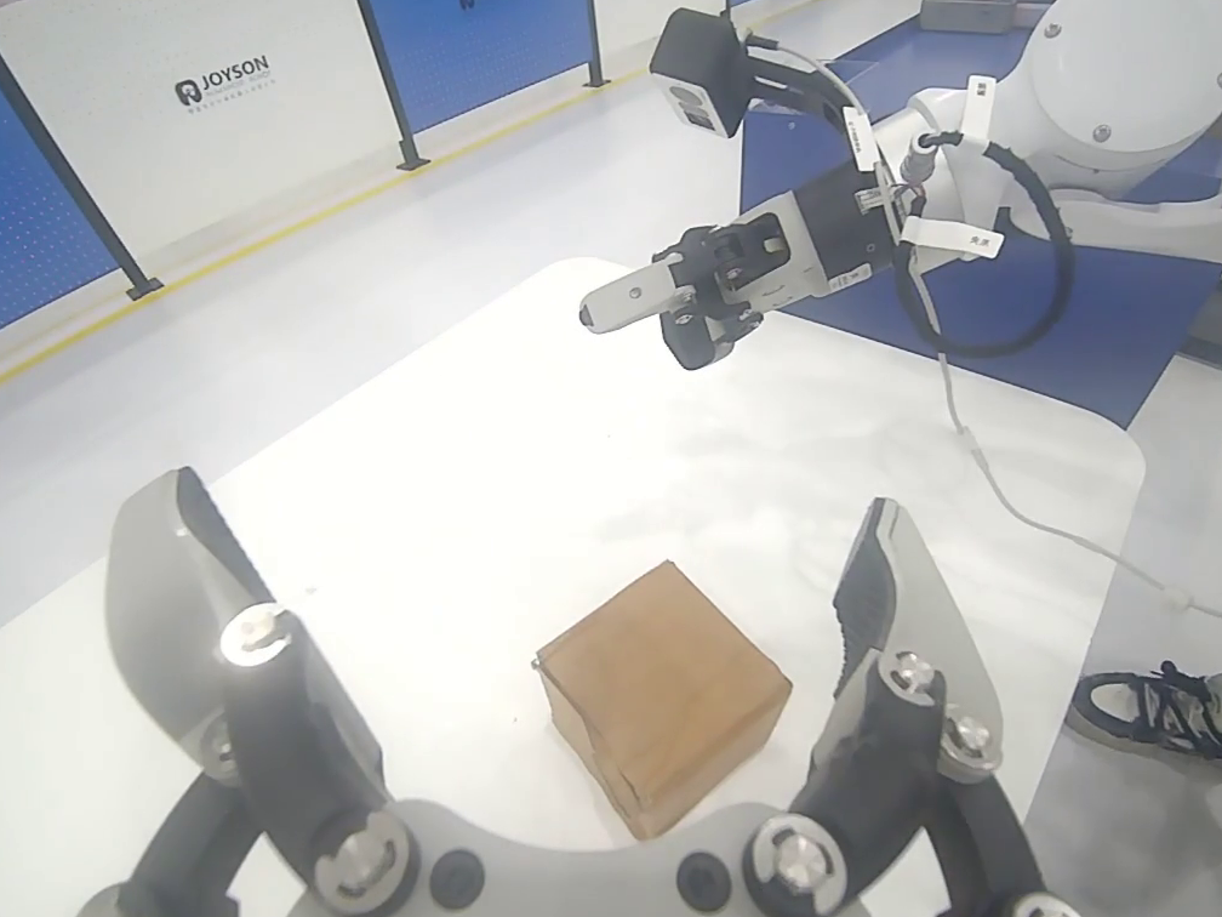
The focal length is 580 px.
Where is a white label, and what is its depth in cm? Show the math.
Pixel: (949, 237)
Edges: (903, 227), (1002, 246)
Size in pixels = sqrt((1002 - 903)^2 + (246 - 227)^2) = 101 px
Physical size: about 4.2 cm
Depth = focal length * physical size / size in pixels = 580 * 4.2 / 101 = 24.1 cm
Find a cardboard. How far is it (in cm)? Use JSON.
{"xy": [663, 694], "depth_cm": 24.7}
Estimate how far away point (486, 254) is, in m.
2.320
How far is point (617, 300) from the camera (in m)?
0.284
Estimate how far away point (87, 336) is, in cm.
238.9
